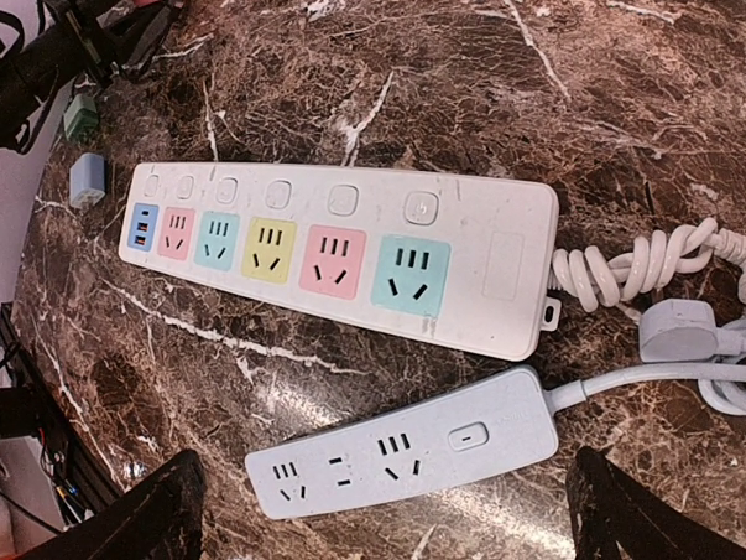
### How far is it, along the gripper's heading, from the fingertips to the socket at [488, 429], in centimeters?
6.4 cm

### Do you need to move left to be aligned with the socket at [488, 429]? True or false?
false

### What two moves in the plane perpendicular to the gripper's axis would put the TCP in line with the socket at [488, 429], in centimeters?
4.5 cm right, then 5.4 cm down

